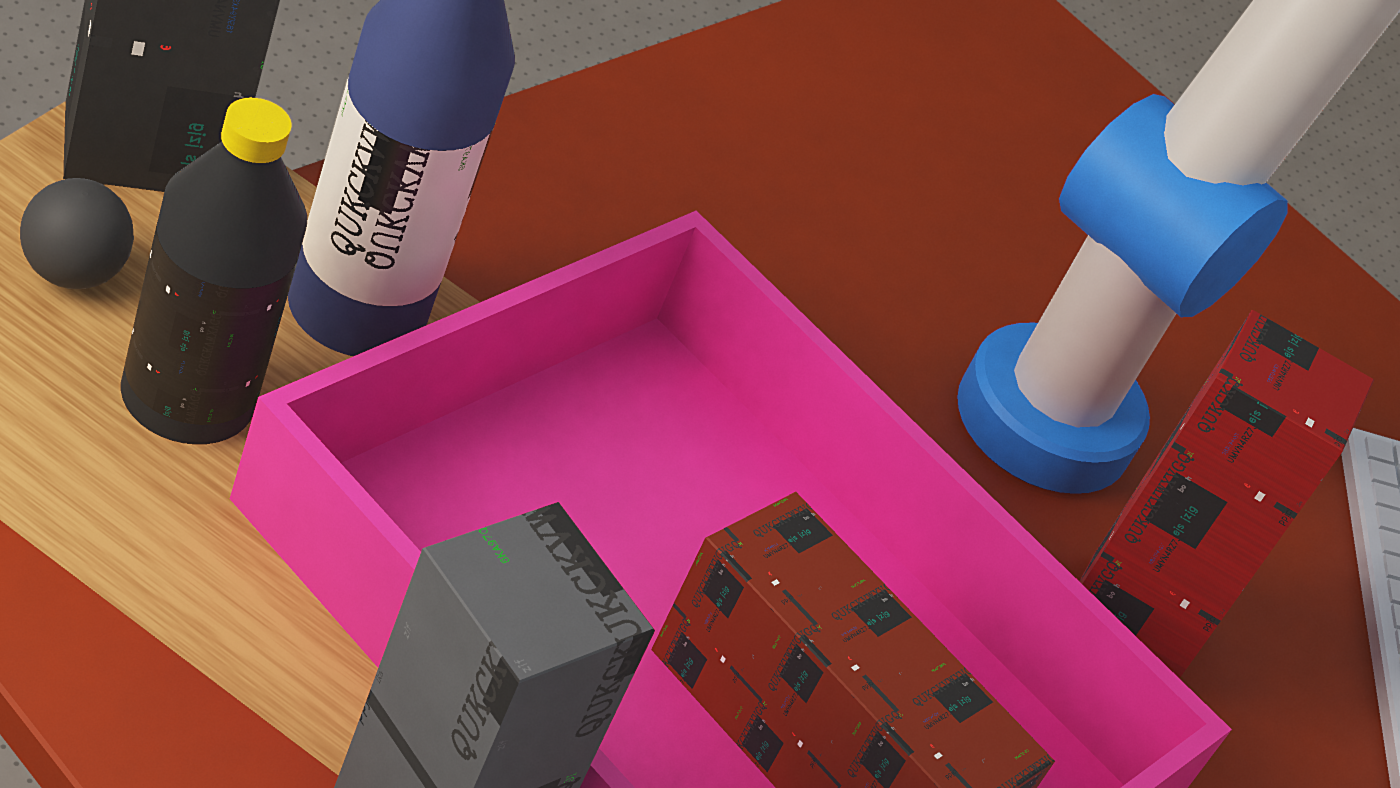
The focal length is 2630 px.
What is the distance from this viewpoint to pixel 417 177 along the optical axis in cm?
129.8

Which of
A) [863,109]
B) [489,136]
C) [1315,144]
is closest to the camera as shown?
[489,136]

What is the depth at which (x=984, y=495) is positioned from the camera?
4.435ft

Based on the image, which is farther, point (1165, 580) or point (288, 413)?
point (1165, 580)

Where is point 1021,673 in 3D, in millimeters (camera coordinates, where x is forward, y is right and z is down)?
(1368, 167, 145)

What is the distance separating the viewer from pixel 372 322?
1369mm

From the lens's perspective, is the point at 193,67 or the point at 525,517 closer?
the point at 525,517

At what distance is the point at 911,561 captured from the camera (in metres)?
1.397

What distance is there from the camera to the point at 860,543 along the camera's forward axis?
140.4 cm

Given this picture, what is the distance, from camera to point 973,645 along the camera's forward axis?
1.378 meters

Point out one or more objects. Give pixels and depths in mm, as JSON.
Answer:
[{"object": "box", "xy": [1225, 488], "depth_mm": 1312}]

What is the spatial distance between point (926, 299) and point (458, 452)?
1.122 ft

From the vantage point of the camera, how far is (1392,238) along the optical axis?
336.7 centimetres

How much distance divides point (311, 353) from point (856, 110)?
1.475 ft

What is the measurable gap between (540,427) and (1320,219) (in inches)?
84.92

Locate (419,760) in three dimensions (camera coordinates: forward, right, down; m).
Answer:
(1.104, -0.118, 0.154)

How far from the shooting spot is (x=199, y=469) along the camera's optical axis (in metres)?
1.301

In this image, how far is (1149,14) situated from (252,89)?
2354 mm
